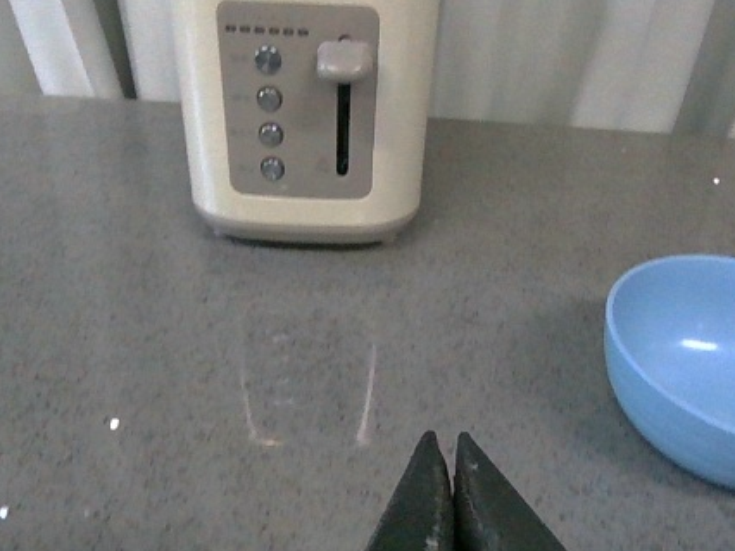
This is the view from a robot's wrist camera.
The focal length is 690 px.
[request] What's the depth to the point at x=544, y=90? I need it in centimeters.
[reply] 66.3
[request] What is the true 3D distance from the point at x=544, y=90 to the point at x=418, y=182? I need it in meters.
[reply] 0.290
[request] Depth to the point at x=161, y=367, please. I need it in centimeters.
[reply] 35.0
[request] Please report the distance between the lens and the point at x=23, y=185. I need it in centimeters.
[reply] 52.4
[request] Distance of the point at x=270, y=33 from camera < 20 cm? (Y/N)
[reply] N
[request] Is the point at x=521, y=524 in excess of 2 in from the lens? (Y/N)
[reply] Y
